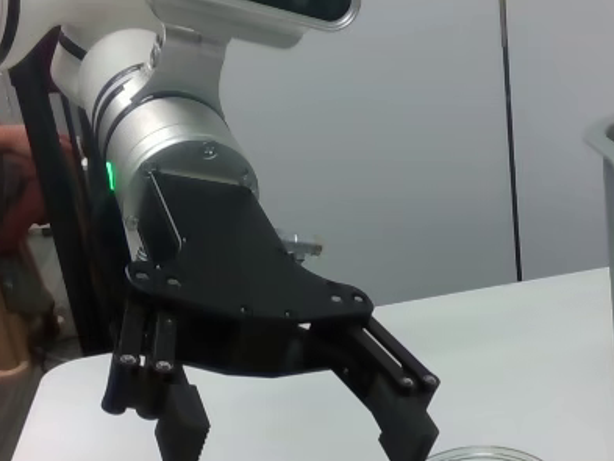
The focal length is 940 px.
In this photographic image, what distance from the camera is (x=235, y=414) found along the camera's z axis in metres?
0.62

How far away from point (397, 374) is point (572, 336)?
0.35 m

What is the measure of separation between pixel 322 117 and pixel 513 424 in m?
0.29

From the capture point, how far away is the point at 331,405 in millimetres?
615

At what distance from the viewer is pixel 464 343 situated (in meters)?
0.67

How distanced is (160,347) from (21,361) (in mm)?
2364

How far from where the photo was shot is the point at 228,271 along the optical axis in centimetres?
34.2

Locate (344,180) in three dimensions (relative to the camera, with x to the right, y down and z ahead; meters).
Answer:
(0.030, -0.040, 0.760)

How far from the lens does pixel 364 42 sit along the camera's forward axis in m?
0.72

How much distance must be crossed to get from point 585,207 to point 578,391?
0.763ft

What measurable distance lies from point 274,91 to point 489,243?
219 mm

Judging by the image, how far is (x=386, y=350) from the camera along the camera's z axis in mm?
345

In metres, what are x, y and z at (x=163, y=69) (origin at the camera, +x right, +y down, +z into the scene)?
(-0.061, -0.068, 0.406)

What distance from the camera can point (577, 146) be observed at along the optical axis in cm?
75.7

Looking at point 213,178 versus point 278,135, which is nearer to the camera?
point 213,178

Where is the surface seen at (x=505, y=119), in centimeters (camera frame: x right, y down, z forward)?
(15.6, -8.7, 74.8)

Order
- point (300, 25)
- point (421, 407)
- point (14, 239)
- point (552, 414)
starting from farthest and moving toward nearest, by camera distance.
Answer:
point (14, 239)
point (552, 414)
point (300, 25)
point (421, 407)

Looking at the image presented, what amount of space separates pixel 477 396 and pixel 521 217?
0.735 feet

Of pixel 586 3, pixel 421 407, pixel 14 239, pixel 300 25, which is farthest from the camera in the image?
pixel 14 239

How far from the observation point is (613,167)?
39.0 cm

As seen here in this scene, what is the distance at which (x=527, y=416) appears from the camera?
0.57 metres

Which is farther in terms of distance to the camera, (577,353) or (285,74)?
(285,74)
